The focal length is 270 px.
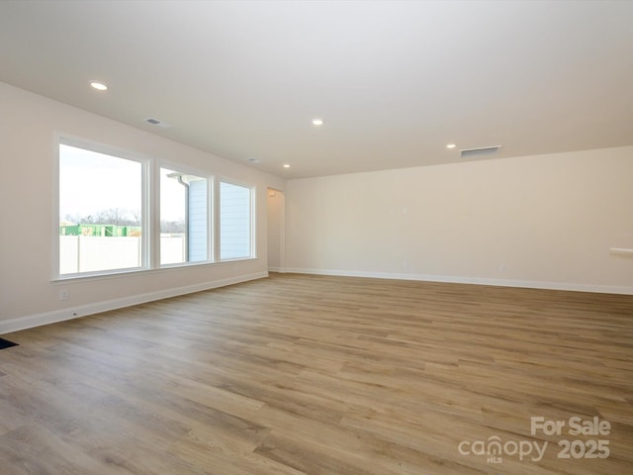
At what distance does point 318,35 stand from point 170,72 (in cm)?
153

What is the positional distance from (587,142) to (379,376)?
18.9 feet

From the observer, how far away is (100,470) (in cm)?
117

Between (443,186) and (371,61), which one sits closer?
(371,61)

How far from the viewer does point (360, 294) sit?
4855mm

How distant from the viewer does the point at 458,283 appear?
6.02m

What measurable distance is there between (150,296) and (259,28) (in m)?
3.97

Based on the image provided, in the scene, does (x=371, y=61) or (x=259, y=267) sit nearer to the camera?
(x=371, y=61)

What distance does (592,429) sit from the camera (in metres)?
1.43

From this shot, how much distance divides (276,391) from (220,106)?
322 cm

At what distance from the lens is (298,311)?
371 cm

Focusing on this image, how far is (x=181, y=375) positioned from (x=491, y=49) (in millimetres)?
3612

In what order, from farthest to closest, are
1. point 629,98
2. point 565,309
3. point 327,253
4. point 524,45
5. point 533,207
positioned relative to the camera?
point 327,253, point 533,207, point 565,309, point 629,98, point 524,45

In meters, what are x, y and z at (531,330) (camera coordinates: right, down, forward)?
(2.36, 1.02, 2.98)

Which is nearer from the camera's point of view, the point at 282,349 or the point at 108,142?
the point at 282,349

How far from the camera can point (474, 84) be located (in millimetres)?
2873

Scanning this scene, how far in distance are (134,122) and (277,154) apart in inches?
94.5

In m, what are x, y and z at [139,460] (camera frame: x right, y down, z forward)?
(-0.79, 1.00, 1.22)

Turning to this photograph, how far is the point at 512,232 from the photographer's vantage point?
5691mm

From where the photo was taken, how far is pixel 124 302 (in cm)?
390

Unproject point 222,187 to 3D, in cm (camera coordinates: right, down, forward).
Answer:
(-202, -107, 579)

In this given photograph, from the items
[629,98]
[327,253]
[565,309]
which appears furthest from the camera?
[327,253]

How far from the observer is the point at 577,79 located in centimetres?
277
